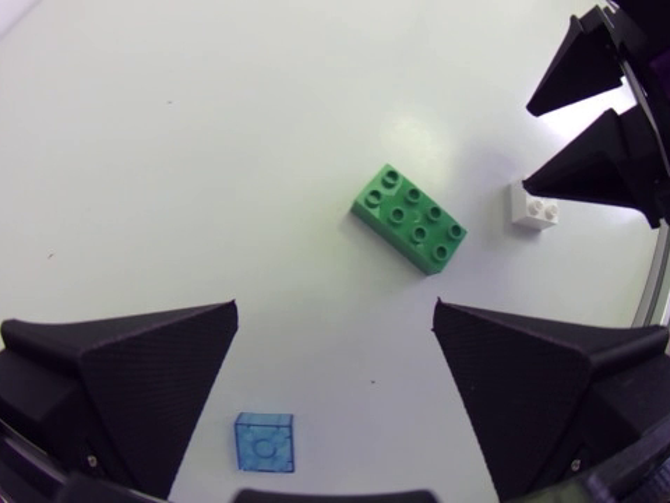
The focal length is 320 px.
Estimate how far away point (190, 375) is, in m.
0.075
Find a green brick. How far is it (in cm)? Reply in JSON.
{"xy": [395, 208], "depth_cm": 17.1}
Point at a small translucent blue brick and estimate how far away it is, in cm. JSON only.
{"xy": [265, 453], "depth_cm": 13.4}
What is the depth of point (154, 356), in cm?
6.0
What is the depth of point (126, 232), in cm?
17.4
